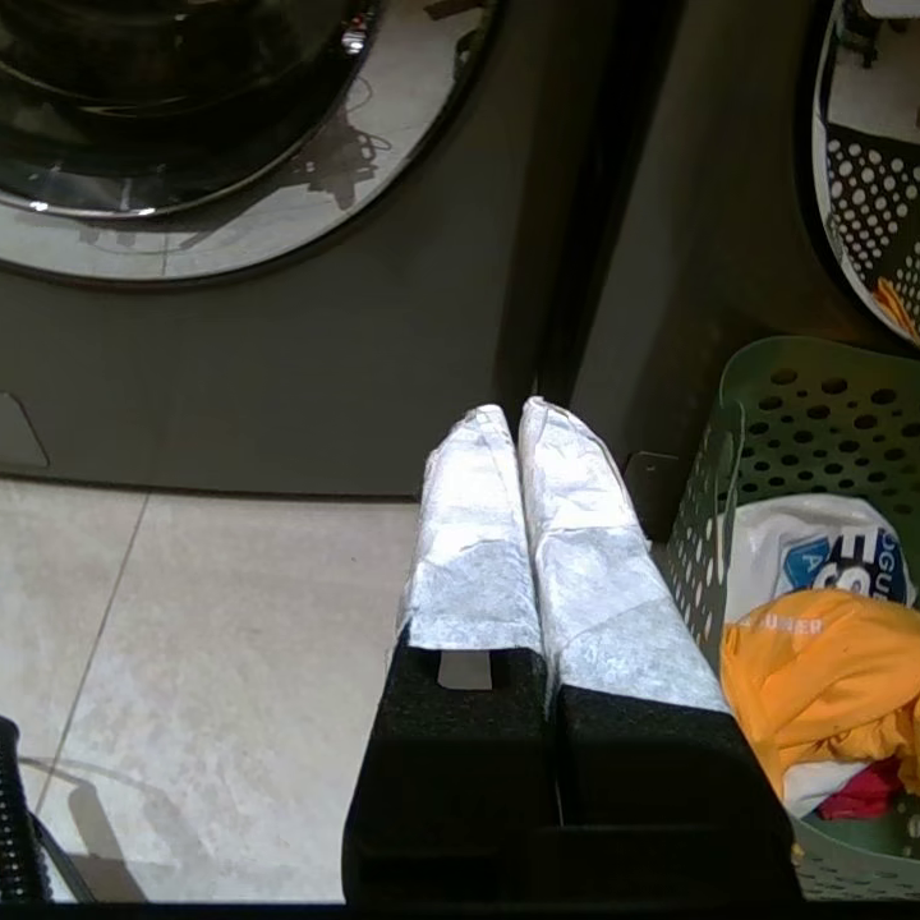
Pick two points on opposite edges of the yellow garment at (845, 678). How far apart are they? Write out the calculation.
True size ≈ 13.0 cm
Opposite edges: (845, 592), (845, 760)
Apparent size = 760 − 592 = 168 px
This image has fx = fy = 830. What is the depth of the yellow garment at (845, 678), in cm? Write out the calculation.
Distance = focal length × true size / apparent size = 830 × 13.0 / 168 = 64.2 cm
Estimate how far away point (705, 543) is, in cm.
57.6
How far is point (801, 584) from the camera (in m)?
0.739
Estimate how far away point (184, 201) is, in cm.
57.9
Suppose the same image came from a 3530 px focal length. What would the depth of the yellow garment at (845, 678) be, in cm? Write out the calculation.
Distance = focal length × true size / apparent size = 3530 × 13.0 / 168 = 273.2 cm
